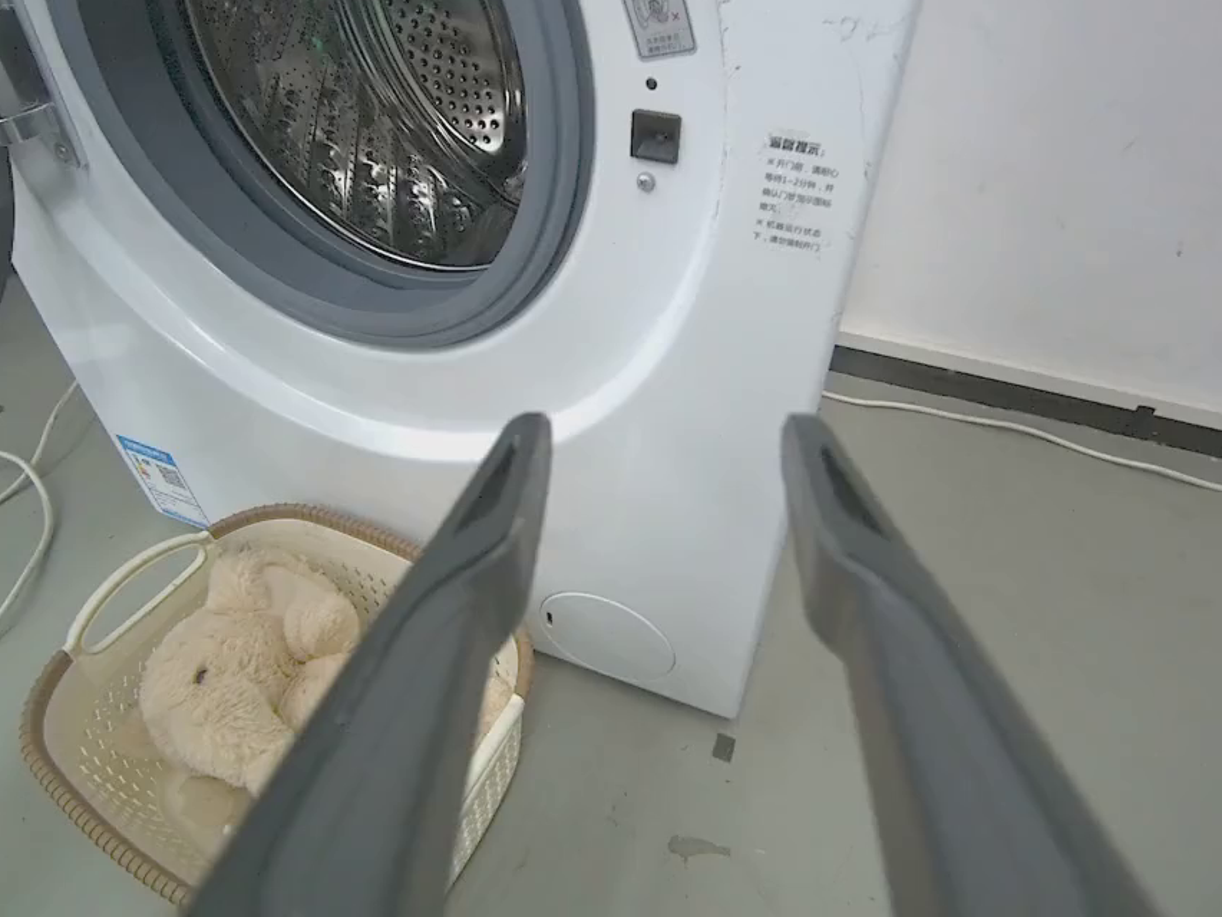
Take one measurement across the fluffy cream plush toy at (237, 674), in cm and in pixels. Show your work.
True span ≈ 15.8 cm
Opposite edges: (182, 766), (306, 563)
Apparent span = √((306 - 182)² + (766 - 563)²) = 238 px
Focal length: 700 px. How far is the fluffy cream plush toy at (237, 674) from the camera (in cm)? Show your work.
Distance from the camera = focal length · true span / apparent span = 700 · 15.8 / 238 = 46.5 cm
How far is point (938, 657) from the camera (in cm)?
7.4
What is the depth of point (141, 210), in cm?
46.6
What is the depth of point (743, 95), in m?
0.272
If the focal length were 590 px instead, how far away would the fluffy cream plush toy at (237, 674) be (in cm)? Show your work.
Distance from the camera = focal length · true span / apparent span = 590 · 15.8 / 238 = 39.2 cm
